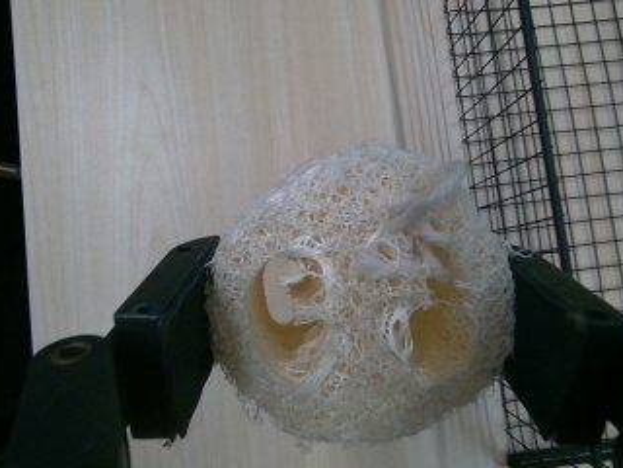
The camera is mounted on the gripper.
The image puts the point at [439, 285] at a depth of 7.4cm.
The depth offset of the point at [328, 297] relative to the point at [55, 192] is -15.3cm.
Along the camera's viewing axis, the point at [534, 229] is 23.7cm out.
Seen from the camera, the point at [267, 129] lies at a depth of 23.5cm.
